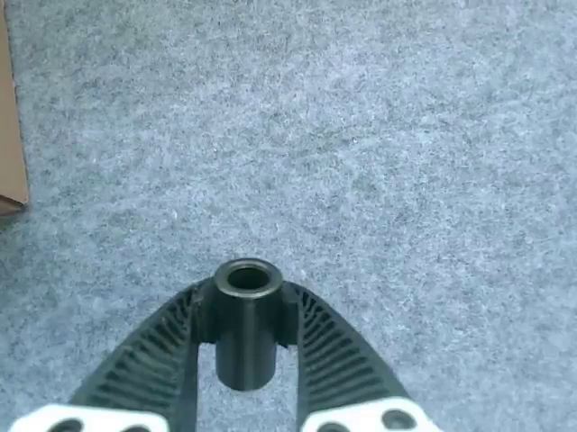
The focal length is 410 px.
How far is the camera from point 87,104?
0.202m

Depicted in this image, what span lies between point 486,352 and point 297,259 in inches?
3.31

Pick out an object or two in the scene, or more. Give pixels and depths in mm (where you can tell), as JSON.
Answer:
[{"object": "black sleeve", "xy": [245, 318], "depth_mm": 110}, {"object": "box", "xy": [6, 117]}]

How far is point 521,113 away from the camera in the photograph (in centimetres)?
18.8

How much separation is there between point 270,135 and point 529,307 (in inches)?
5.26

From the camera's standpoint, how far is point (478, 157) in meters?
0.184

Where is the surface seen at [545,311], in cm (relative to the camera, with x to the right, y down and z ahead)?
(10.2, 3.9, 16.5)

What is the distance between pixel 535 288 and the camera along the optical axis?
16.8cm

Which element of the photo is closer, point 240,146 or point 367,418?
point 367,418

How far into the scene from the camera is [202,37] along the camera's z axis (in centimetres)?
20.7

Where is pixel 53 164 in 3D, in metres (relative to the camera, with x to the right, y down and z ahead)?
(-0.116, -0.025, 0.196)

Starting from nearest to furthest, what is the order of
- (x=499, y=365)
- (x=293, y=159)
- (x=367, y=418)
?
(x=367, y=418) → (x=499, y=365) → (x=293, y=159)

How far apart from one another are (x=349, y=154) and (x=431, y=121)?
4.1cm

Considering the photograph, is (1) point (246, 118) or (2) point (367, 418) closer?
(2) point (367, 418)

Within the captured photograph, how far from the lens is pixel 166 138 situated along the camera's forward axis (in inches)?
7.68

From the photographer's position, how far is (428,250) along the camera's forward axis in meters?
0.174

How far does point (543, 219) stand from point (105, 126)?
0.205 m

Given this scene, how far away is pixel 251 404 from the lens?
164mm
